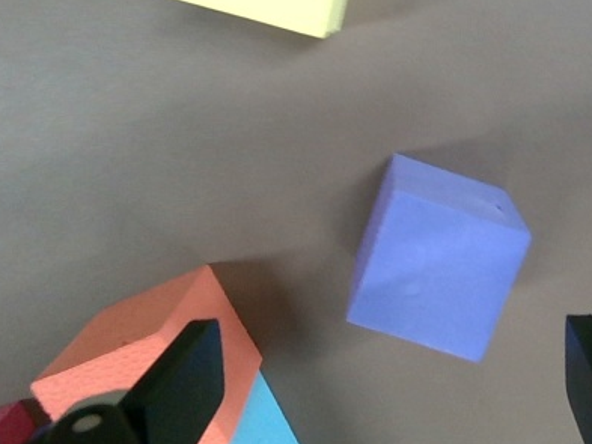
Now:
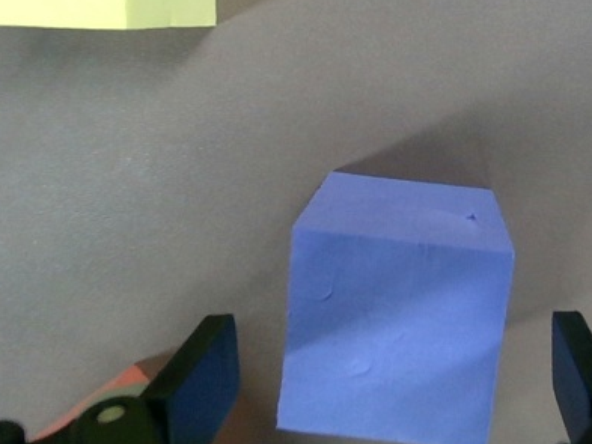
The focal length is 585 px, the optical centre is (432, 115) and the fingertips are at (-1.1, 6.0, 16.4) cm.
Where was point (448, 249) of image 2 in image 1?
[486, 225]
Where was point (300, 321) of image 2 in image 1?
[382, 253]
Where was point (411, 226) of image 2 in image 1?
[462, 205]
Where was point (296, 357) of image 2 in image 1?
[372, 276]
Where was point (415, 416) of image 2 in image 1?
[440, 330]
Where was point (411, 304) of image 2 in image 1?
[456, 256]
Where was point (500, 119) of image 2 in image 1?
[522, 134]
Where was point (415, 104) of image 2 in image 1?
[465, 115]
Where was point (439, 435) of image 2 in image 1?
[452, 346]
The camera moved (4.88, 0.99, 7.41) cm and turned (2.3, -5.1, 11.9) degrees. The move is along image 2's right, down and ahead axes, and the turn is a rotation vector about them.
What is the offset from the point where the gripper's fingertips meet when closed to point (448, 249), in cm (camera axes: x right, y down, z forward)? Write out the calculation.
Match in image 1: (486, 225)
Lens distortion: small
With the camera's turn undone = (486, 225) rotated by (-2.3, 5.1, -11.9) degrees = (564, 232)
Disparity in x = 564 - 448 = 116 px
Pixels from centre = 564 - 432 = 132 px
Depth = (focal length · move right - pixels from centre · move ahead) / disparity = (585 · 4.88 - 132 · 7.41) / 116 = (2854.8 - 978.12) / 116 = 1876.68 / 116 = 16.2 cm
Right of the camera = (x - centre x) · depth / focal length = (448 - 432) · 16.2 / 585 = 0.4 cm
Down from the camera = (y - centre y) · depth / focal length = (249 - 115) · 16.2 / 585 = 3.7 cm
Offset = (right, down, depth) - fingertips = (0.4, 3.7, 16.2) - (-1.1, 6.0, 16.4) = (1.5, -2.3, -0.2) cm
Between the fingers? no
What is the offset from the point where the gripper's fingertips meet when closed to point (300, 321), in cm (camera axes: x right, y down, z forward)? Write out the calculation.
Match in image 1: (382, 253)
Lens distortion: small
With the camera's turn undone = (382, 253) rotated by (-2.3, 5.1, -11.9) degrees = (466, 280)
Disparity in x = 466 - 300 = 166 px
Pixels from centre = 466 - 432 = 34 px
Depth = (focal length · move right - pixels from centre · move ahead) / disparity = (585 · 4.88 - 34 · 7.41) / 166 = (2854.8 - 251.94) / 166 = 2602.86 / 166 = 15.7 cm
Right of the camera = (x - centre x) · depth / focal length = (300 - 432) · 15.7 / 585 = -3.5 cm
Down from the camera = (y - centre y) · depth / focal length = (321 - 115) · 15.7 / 585 = 5.5 cm
Offset = (right, down, depth) - fingertips = (-3.5, 5.5, 15.7) - (-1.1, 6.0, 16.4) = (-2.4, -0.5, -0.7) cm
Between the fingers? maybe
